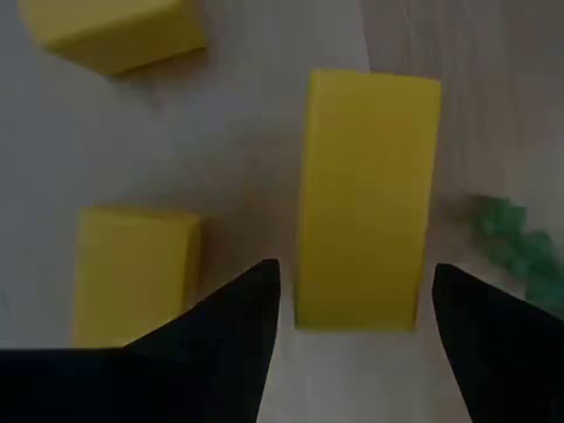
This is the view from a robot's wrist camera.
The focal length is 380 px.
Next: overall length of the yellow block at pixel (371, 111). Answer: Approx. 57 millimetres.
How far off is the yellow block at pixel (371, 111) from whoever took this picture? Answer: Approx. 81 millimetres.
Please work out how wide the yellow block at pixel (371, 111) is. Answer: Approx. 29 millimetres.
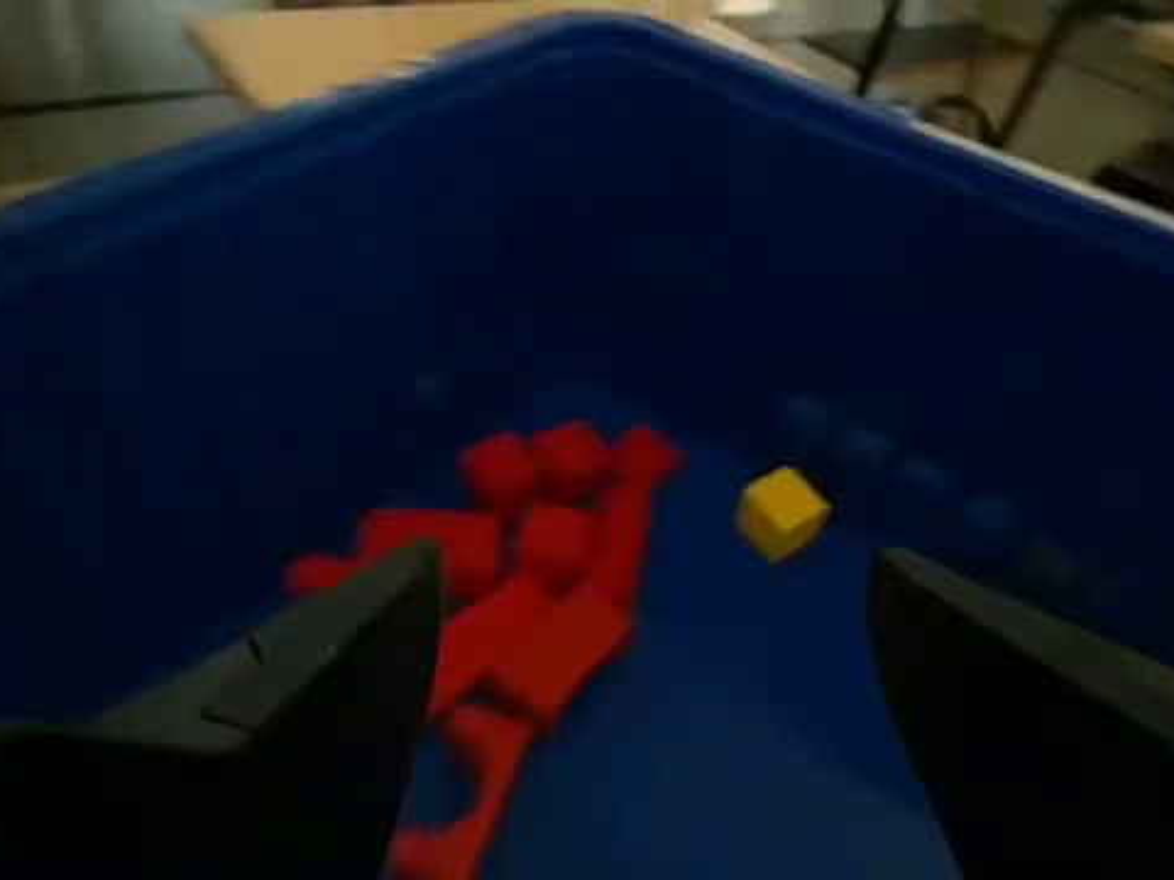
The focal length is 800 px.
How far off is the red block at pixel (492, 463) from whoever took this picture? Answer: Approx. 396 millimetres.
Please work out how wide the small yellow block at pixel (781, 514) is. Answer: Approx. 41 millimetres.
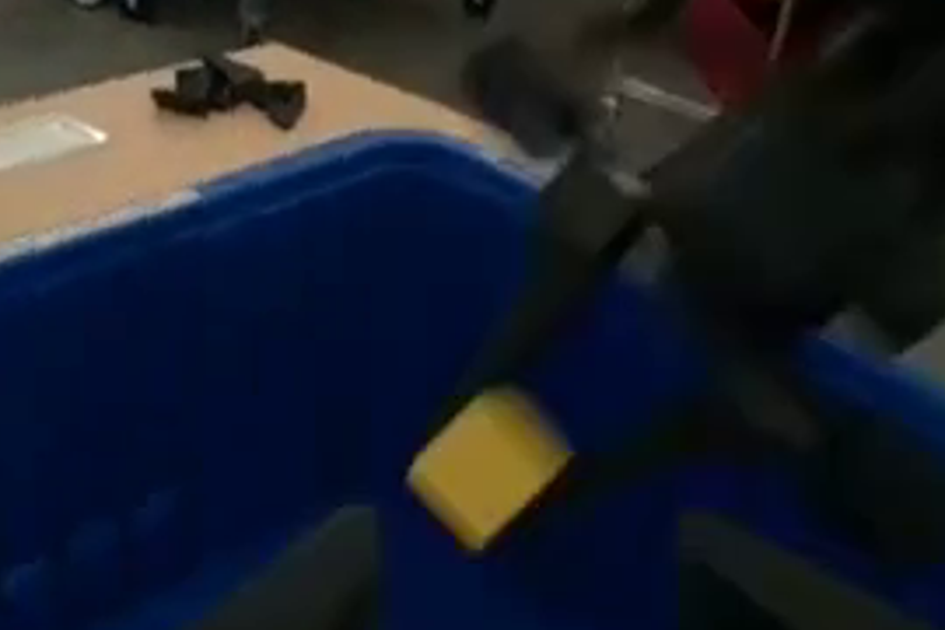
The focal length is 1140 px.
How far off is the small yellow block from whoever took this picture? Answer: Approx. 325 millimetres.
